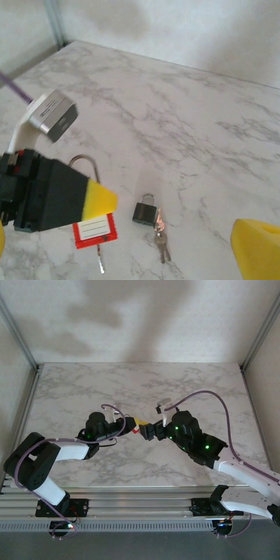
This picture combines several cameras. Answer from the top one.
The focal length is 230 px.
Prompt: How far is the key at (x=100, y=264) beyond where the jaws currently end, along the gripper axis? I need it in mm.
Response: roughly 144 millimetres

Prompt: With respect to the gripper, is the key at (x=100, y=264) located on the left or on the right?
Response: left

